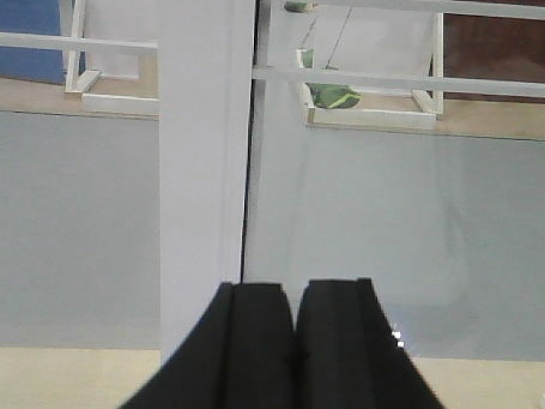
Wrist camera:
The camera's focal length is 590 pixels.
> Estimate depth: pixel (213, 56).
roughly 487 millimeters
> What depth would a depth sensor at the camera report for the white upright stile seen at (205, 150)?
roughly 525 millimeters
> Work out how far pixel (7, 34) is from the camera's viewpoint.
roughly 499 millimeters
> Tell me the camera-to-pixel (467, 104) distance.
roughly 519 millimeters
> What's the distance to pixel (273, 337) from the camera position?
roughly 97 millimeters
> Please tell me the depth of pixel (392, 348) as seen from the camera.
roughly 95 millimeters
